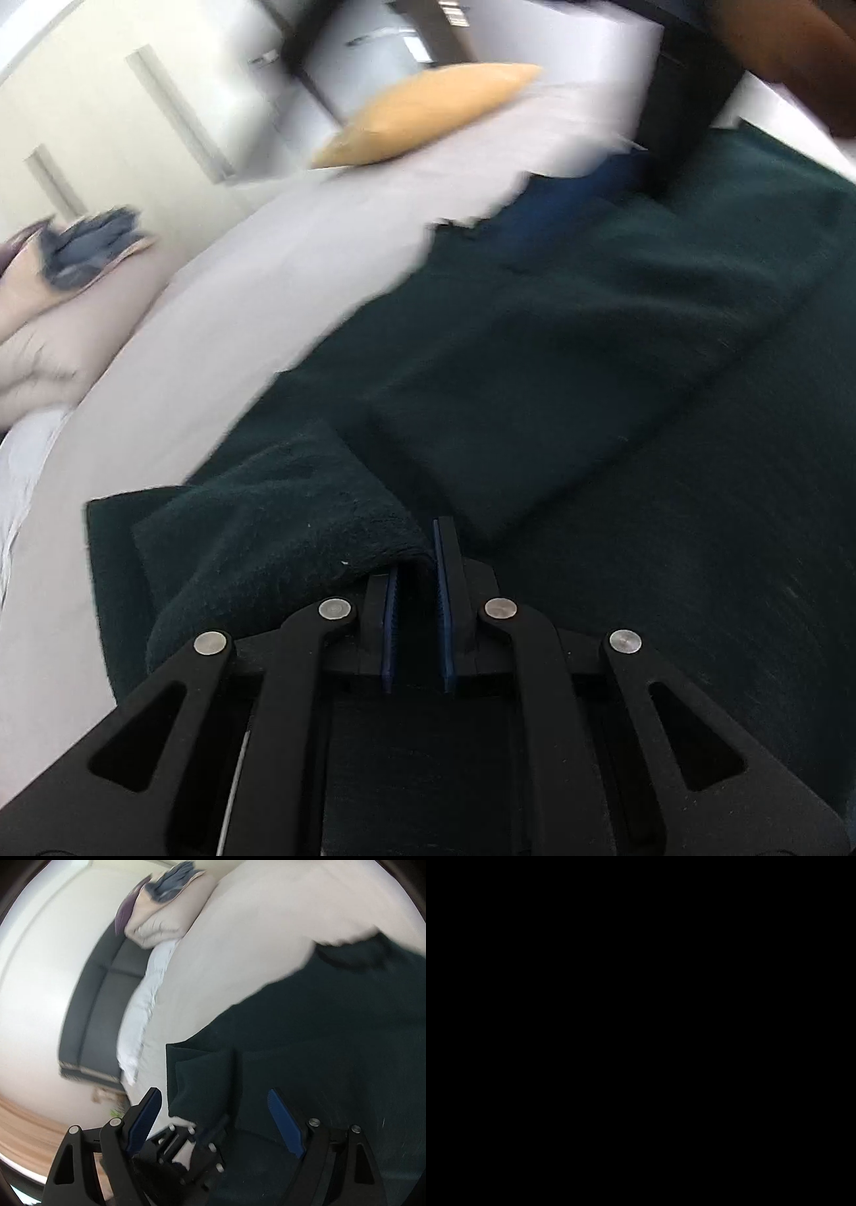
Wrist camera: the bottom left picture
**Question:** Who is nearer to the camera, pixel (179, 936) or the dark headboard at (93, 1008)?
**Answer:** pixel (179, 936)

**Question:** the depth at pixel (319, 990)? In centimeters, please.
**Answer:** 14.8 cm

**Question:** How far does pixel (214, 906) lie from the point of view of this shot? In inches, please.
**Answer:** 24.3 in

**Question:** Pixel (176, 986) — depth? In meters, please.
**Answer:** 0.627 m

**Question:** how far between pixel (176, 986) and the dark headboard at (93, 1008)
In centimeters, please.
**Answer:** 94.7 cm

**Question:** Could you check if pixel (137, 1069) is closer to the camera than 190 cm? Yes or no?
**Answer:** yes

